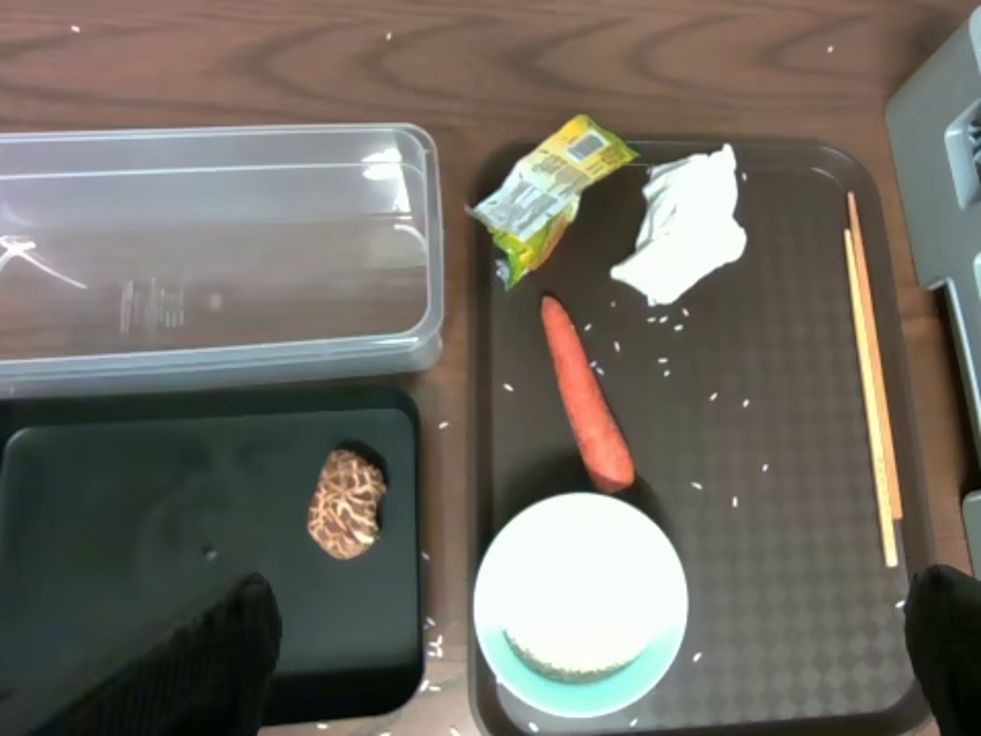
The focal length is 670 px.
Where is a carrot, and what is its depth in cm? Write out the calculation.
Position in the image: (587, 389)
Edge pixels: (543, 298), (620, 489)
Size in the image = √((620 − 543)² + (489 − 298)²) = 206 px
True size ≈ 13.6 cm
Distance = focal length × true size / size in the image = 670 × 13.6 / 206 = 44.2 cm
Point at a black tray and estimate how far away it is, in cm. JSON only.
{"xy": [139, 553], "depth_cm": 39.7}
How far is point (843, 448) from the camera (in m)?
0.453
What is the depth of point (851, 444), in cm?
45.5
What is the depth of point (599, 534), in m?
0.392
